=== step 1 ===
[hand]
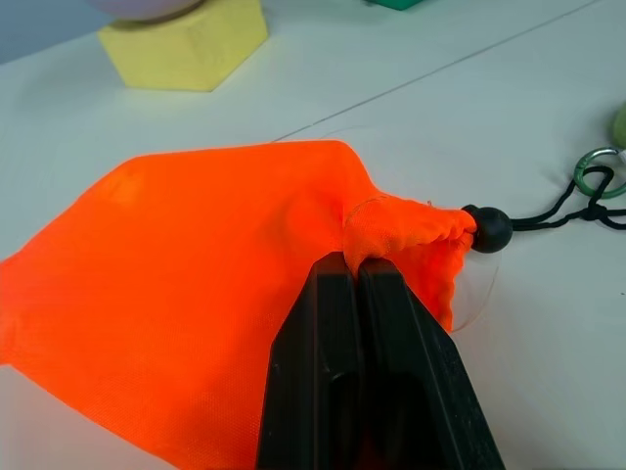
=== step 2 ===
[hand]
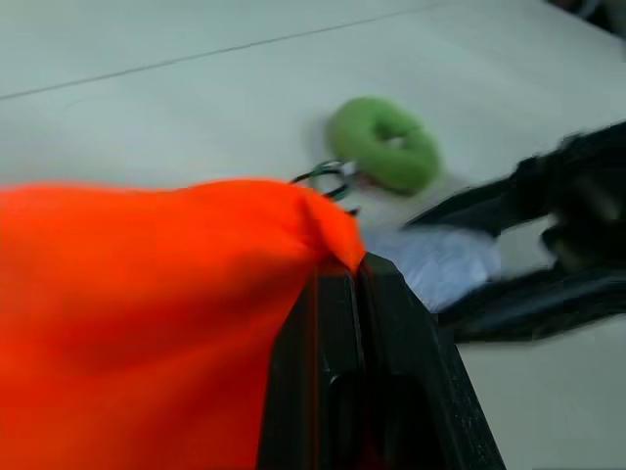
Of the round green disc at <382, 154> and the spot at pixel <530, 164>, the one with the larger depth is the round green disc at <382, 154>.
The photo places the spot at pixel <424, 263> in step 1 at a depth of 118 millimeters.
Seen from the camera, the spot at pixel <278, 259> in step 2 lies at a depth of 98 millimeters.
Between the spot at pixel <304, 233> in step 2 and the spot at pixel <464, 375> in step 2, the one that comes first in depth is the spot at pixel <464, 375> in step 2.
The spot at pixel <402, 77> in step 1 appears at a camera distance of 285 millimeters.
